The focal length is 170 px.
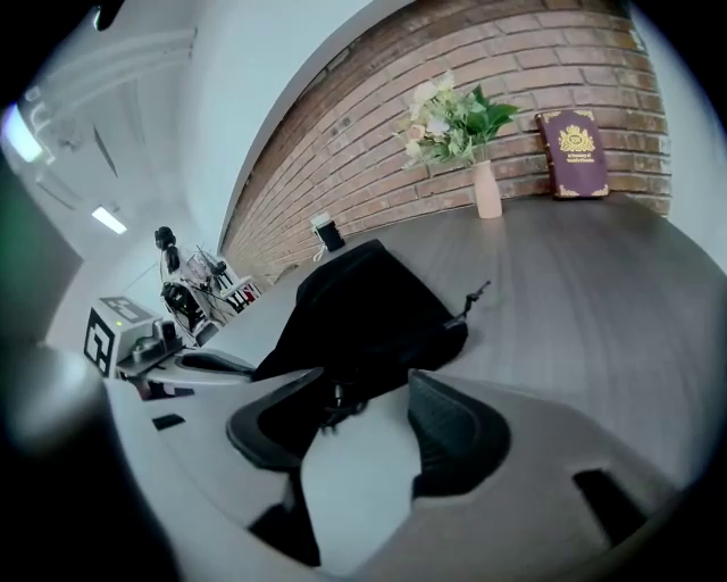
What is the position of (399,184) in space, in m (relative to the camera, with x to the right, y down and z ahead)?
(0.128, -0.377, 0.574)

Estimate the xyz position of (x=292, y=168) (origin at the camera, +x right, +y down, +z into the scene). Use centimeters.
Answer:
(-39.4, -64.2, 78.7)

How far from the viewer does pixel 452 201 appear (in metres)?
0.508

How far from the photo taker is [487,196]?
325 mm

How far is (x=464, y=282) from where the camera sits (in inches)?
8.65

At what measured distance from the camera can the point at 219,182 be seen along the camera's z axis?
1070 millimetres

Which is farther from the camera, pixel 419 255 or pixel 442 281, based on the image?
pixel 419 255

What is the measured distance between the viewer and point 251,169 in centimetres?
90.2

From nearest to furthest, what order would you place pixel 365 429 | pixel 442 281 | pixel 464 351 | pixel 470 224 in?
1. pixel 365 429
2. pixel 464 351
3. pixel 442 281
4. pixel 470 224

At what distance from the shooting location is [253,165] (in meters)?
0.919

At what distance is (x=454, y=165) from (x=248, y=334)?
771mm

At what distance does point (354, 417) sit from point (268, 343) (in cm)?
24.7

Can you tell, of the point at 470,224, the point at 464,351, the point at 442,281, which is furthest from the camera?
the point at 470,224

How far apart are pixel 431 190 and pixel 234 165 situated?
1.208m

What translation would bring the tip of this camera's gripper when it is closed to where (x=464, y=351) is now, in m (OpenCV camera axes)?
(0.100, 0.008, 0.036)

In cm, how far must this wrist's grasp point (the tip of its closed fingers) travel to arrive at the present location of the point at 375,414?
6.6

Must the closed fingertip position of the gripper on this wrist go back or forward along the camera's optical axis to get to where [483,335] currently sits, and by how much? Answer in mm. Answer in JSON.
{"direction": "forward", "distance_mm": 38}

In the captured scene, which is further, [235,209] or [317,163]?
[235,209]

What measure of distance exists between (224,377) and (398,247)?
1.399 feet

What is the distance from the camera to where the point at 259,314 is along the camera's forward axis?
474 millimetres

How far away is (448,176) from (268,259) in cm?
181.8

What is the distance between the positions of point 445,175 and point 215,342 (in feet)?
3.122

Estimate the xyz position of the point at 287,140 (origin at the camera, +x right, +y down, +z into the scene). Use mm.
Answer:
(-392, -747, 675)

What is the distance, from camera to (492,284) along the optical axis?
19.0cm

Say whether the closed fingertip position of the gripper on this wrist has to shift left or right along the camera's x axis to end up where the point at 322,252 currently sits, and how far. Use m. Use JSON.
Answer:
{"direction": "left", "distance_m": 0.175}

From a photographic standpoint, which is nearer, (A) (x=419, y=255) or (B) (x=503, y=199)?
(A) (x=419, y=255)

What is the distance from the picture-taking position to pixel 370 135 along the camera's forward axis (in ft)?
1.653
